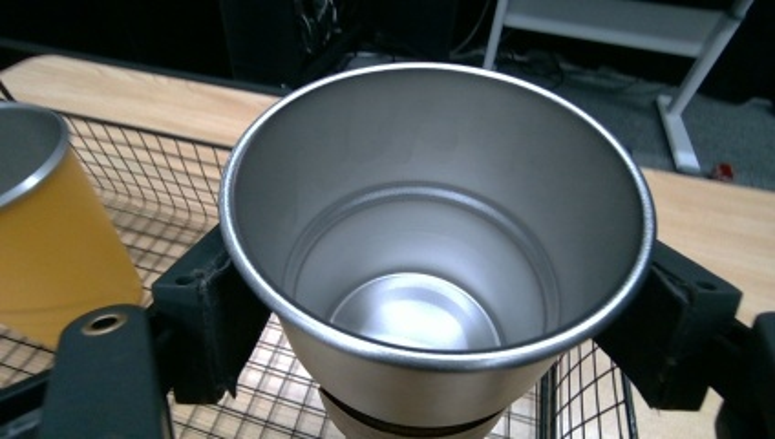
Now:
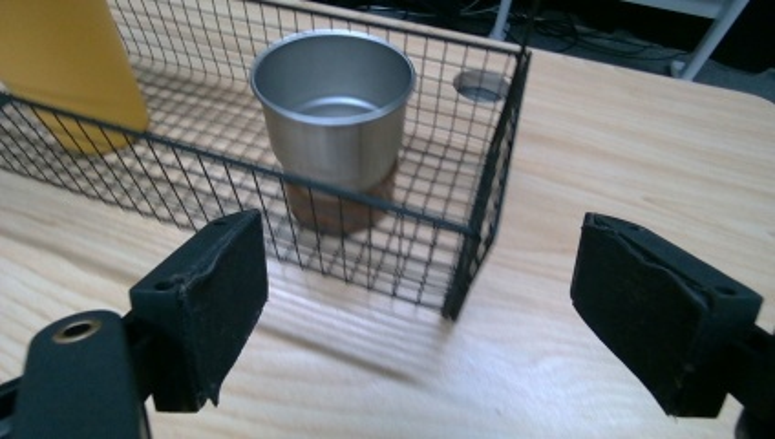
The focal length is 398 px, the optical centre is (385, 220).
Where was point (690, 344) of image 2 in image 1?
on the gripper
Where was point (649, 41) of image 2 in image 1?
[633, 76]
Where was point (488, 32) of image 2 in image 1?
hidden
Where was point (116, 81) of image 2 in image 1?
[106, 269]
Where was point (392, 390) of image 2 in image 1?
out of view
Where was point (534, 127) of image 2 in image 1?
hidden
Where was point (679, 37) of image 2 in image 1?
[661, 72]
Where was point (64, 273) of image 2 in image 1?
out of view
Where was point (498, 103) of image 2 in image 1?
hidden
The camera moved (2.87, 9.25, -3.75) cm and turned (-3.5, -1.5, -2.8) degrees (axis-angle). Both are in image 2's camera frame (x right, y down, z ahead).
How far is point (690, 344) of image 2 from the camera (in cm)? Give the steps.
Match in image 1: it moves with the camera, so can't triangulate
Estimated depth ≈ 6.5 cm
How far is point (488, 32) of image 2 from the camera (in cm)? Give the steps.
Match in image 1: hidden, so can't triangulate
Estimated depth ≈ 171.0 cm
